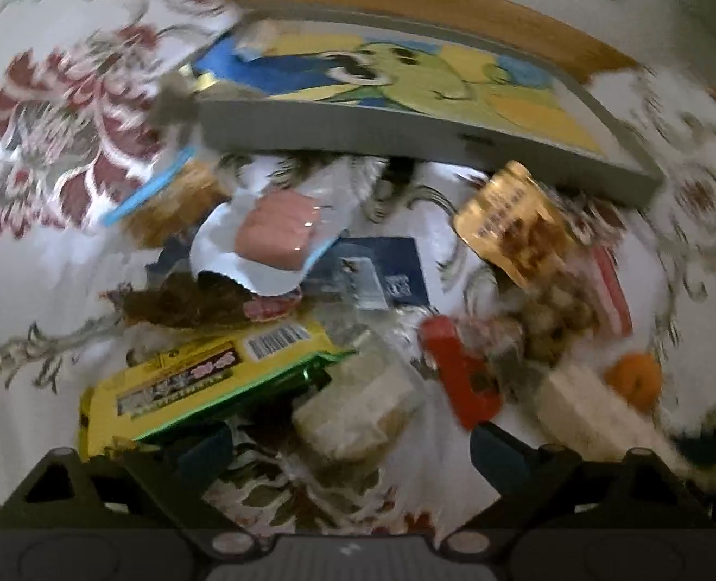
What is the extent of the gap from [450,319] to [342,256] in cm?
6.0

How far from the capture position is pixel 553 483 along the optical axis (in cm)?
7.3

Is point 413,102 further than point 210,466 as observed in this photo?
Yes

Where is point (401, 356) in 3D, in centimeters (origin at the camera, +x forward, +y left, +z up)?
(16.7, -1.8, -2.7)

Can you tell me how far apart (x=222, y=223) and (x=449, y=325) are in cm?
11.7

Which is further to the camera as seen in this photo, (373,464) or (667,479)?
(373,464)

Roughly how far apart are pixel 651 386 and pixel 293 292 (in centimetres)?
20.2

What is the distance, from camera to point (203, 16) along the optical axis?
27.3cm

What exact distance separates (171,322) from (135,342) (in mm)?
29

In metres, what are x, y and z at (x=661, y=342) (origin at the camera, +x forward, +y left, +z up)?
(0.227, -0.219, -0.031)

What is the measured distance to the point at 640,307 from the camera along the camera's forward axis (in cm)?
23.0

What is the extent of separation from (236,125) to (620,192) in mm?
279

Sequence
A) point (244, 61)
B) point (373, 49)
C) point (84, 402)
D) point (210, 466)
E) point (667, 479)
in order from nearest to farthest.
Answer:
1. point (667, 479)
2. point (210, 466)
3. point (84, 402)
4. point (244, 61)
5. point (373, 49)

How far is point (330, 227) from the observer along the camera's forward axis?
0.195 meters

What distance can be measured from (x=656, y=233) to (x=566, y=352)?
17.4cm

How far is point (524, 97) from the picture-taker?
0.369 m

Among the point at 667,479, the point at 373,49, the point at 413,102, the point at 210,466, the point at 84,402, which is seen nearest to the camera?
the point at 667,479

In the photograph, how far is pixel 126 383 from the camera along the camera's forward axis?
0.141 metres

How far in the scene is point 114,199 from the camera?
20.5cm

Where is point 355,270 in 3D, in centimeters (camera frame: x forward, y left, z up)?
(18.1, 0.1, 0.9)

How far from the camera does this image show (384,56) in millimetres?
366

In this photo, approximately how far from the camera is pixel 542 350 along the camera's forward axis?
0.187 meters
